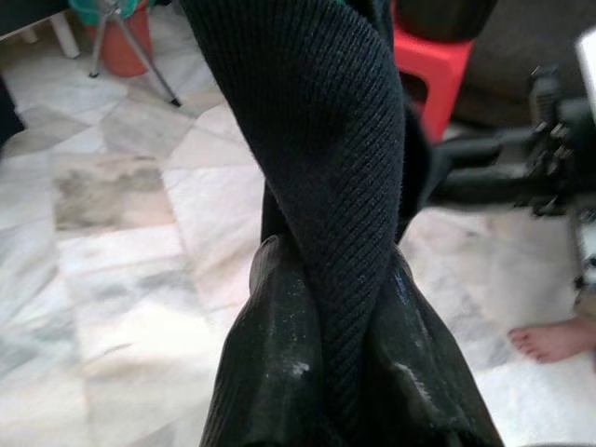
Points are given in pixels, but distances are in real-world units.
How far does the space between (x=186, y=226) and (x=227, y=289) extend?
21.5cm

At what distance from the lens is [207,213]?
1026 millimetres

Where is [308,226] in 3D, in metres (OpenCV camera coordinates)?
(0.001, 0.001, 0.066)

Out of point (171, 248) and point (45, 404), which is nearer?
point (45, 404)

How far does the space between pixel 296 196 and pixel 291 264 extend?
0.040 feet

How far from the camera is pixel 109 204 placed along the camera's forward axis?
40.05 inches

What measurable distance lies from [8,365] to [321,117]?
0.995m

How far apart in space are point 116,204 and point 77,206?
0.330ft

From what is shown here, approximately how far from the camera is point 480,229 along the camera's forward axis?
1.096 meters

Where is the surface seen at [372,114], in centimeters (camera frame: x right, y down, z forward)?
(1.2, -1.8, 6.2)

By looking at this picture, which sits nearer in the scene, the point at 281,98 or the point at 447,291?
the point at 281,98

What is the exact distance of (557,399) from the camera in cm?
83.4

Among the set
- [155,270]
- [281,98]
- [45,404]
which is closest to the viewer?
[281,98]

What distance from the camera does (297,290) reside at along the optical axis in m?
0.062

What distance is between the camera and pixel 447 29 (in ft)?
2.899

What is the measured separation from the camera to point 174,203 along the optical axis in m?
1.035

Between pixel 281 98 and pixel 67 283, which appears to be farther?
pixel 67 283

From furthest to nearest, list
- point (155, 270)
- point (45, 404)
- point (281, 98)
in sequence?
point (155, 270) > point (45, 404) > point (281, 98)

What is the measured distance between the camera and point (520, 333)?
89.5cm

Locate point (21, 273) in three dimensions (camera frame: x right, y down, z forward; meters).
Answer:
(-0.668, 0.119, 0.890)

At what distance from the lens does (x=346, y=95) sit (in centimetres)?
6.1

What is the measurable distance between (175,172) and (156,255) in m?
0.280

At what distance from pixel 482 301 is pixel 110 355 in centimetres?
88.8
